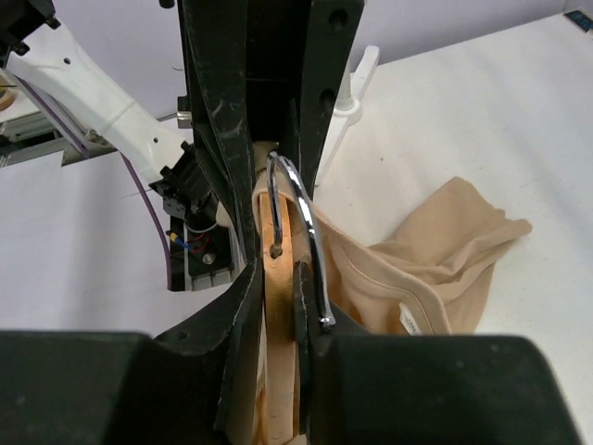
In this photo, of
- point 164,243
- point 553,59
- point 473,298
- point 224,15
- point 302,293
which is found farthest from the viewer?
point 553,59

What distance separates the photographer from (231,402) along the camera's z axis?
66mm

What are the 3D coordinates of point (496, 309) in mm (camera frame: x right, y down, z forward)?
(247, 100, 446)

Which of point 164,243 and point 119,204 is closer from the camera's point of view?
point 164,243

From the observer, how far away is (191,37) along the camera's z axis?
0.136 meters

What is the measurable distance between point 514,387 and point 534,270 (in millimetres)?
519

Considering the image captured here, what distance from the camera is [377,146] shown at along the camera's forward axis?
2.056ft

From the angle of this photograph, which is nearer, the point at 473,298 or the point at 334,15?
the point at 334,15

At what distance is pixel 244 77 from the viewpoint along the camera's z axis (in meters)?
0.151

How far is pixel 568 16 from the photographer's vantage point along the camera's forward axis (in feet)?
2.363

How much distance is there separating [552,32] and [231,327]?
90.4 cm

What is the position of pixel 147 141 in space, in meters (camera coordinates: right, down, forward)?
(-0.185, -0.107, 0.447)

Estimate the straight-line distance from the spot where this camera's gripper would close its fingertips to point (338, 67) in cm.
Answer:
9.1

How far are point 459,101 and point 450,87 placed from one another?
43 millimetres

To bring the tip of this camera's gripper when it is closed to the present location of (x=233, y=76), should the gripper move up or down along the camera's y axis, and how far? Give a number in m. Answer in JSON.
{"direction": "up", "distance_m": 0.079}

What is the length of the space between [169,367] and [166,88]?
0.796 meters

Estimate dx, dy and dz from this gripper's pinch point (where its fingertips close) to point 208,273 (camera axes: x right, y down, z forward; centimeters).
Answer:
(-12.7, 5.1, 39.7)

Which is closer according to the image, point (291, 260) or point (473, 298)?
point (291, 260)

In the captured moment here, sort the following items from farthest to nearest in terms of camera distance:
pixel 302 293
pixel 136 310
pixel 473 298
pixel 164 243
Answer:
pixel 164 243 → pixel 136 310 → pixel 473 298 → pixel 302 293

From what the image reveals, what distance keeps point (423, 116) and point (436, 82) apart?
0.100 metres

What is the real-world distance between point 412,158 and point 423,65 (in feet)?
0.824

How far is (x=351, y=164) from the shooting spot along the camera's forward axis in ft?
2.022

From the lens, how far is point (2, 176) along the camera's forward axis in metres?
0.786

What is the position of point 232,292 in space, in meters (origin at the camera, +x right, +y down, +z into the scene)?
(-0.019, 0.019, 0.106)

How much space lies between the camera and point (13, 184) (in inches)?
30.00

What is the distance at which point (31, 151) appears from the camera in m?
0.818

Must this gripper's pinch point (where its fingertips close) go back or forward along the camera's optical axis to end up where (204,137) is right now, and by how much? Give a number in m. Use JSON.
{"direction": "forward", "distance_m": 0.038}
